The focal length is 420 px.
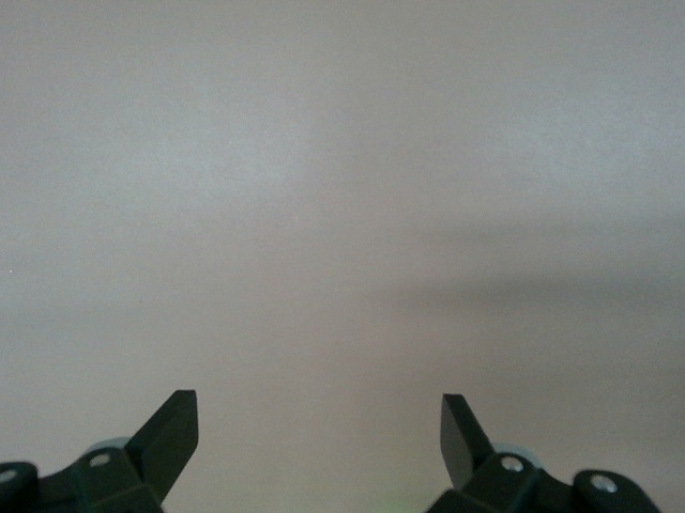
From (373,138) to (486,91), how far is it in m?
0.164

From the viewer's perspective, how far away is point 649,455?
2.077 feet

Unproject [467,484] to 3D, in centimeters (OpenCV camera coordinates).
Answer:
(2.6, 4.9, 9.0)

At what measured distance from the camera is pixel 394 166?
57.2cm

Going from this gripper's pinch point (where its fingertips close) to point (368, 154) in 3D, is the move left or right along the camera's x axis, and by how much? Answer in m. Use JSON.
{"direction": "right", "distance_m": 0.042}

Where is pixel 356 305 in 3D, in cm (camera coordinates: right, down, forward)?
(1.6, 6.4, 60.5)

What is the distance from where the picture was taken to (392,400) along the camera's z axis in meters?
0.628

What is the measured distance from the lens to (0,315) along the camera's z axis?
618mm

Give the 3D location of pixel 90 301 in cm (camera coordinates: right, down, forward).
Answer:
(-38.0, 6.1, 61.3)

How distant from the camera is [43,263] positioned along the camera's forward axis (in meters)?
0.604

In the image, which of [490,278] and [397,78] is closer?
[397,78]

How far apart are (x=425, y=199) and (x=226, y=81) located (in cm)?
31.5

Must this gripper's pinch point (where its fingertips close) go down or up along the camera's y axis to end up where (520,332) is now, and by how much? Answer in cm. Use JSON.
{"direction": "down", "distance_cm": 4.3}

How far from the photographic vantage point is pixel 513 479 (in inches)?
3.91

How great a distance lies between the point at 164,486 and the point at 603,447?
715 mm

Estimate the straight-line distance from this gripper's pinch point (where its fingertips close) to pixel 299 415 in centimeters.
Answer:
50.6

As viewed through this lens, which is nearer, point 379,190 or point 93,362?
point 379,190

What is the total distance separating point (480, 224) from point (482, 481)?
1.695 feet

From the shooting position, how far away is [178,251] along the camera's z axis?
0.598 meters

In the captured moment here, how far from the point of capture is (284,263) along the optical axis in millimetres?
597

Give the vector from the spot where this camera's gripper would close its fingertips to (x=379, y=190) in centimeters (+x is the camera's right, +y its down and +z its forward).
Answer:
(5.7, -16.0, 41.4)

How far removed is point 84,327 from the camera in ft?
2.030

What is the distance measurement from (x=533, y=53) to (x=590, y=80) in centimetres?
8.5

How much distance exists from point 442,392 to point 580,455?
0.241 m

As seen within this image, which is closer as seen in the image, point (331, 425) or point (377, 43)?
point (377, 43)
